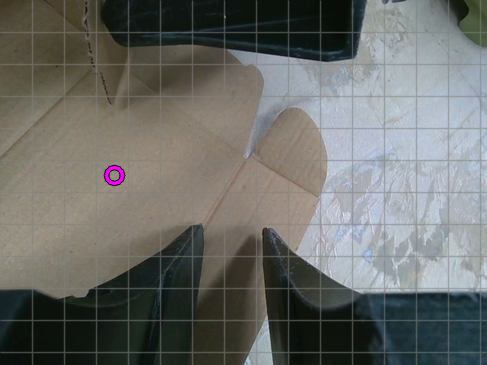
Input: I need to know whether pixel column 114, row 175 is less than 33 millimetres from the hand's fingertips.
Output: No.
